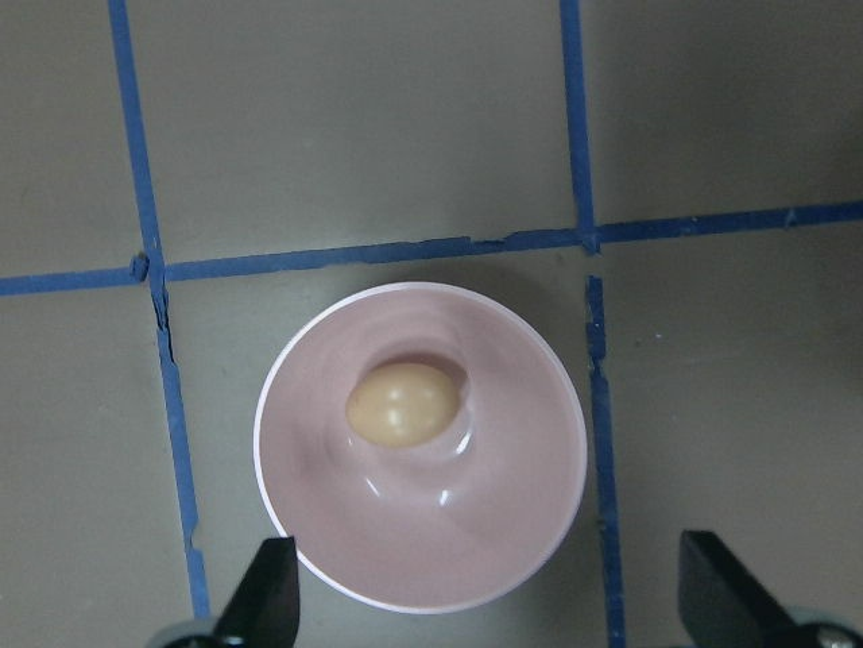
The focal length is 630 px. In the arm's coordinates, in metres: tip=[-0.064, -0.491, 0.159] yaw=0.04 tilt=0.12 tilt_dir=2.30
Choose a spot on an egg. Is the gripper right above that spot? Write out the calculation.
Egg: pixel (401, 405)
Spot straight below the gripper: (486, 426)
Error right in the image ≈ -0.041 m
Error up in the image ≈ 0.017 m
Image right, in the arm's axes = (cos(yaw), sin(yaw)) = (cos(0.04), sin(0.04)) = (0.999, 0.040)
Image up, in the arm's axes = (-sin(yaw), cos(yaw)) = (-0.040, 0.999)
Move = error right × image right + error up × image up = -0.041 × (0.999, 0.040) + 0.017 × (-0.040, 0.999) = (-0.042, 0.015) m
New position = tip + move = (-0.064, -0.491) + (-0.042, 0.015) = (-0.106, -0.476) m
Length of the move = √((-0.042)² + 0.015²) = 0.045 m
Lined up (within 0.02 m)? 0.045 ≥ 0.02, so no
